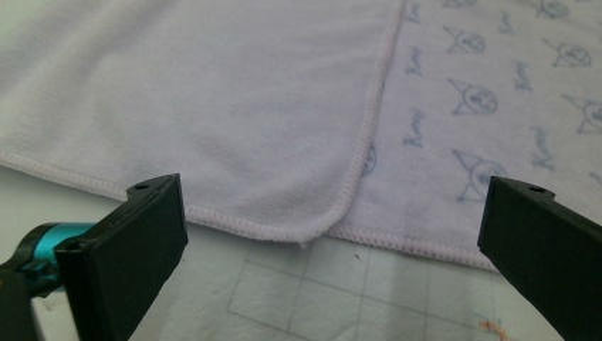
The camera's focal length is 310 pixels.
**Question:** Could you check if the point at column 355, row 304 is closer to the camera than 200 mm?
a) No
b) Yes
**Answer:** b) Yes

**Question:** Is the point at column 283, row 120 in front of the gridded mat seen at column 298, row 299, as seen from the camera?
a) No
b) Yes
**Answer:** a) No

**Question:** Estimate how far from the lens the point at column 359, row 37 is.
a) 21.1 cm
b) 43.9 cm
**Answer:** a) 21.1 cm

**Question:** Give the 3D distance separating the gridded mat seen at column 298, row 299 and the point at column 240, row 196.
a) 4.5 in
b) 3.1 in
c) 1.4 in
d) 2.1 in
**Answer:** d) 2.1 in

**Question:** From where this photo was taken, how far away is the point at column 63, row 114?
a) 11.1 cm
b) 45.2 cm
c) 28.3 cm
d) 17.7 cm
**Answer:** d) 17.7 cm

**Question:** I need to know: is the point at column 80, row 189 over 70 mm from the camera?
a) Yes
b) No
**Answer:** a) Yes

